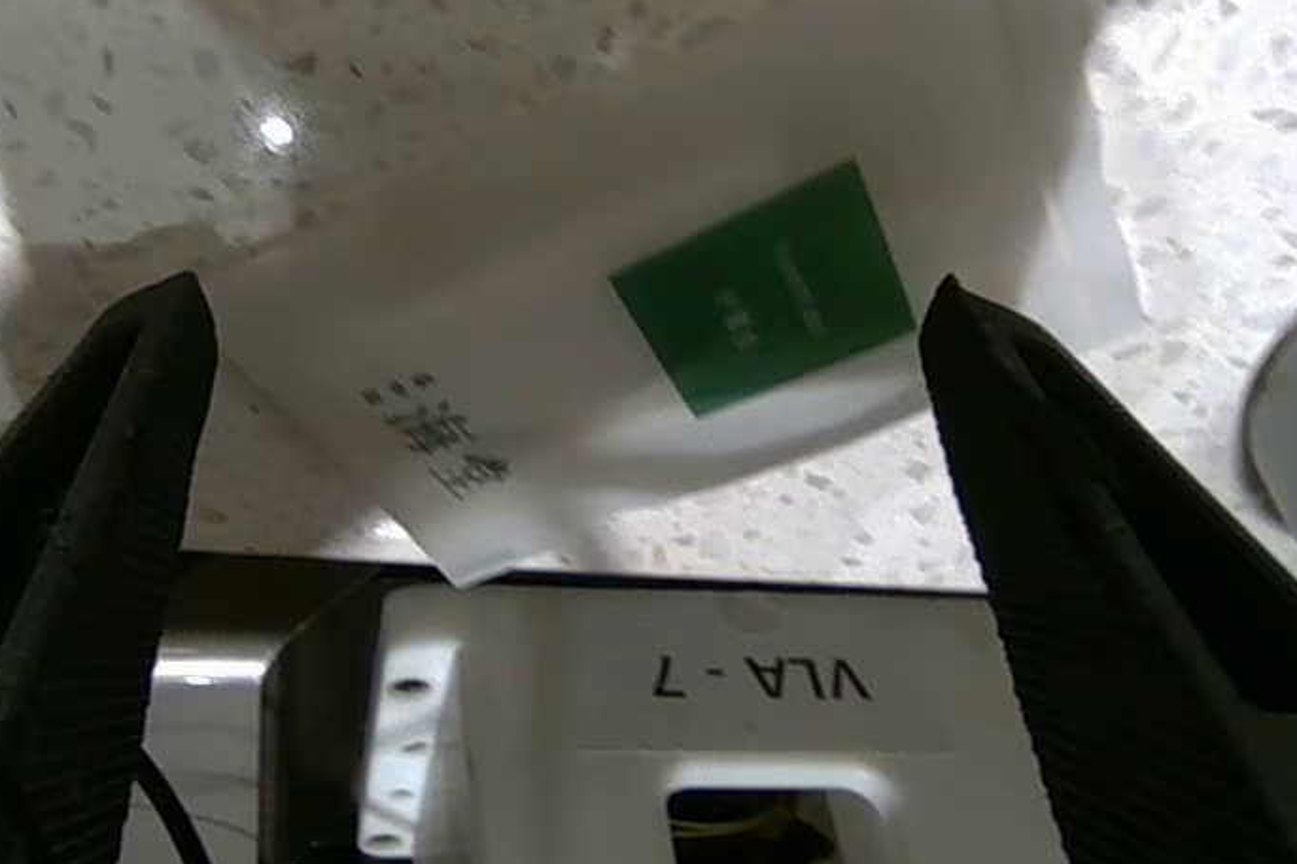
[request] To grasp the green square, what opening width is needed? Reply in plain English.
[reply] The true width of the green square is 2.8cm.
